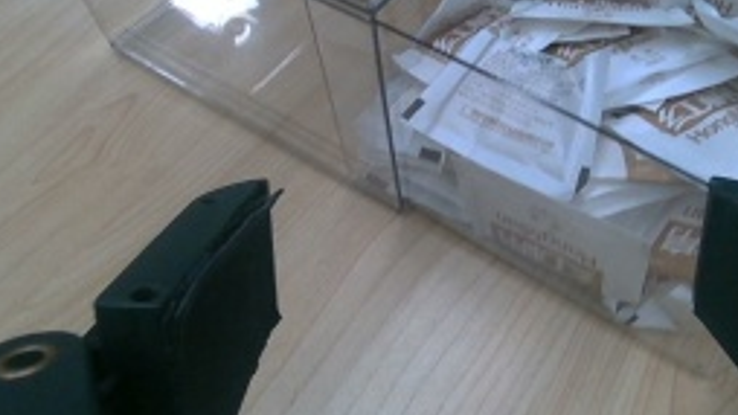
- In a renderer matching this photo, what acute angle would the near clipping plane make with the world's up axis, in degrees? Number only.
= 57
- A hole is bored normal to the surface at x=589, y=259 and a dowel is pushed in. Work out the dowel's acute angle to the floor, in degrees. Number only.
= 3
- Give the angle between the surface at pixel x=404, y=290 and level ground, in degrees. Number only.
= 0
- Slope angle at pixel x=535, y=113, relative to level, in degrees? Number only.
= 23
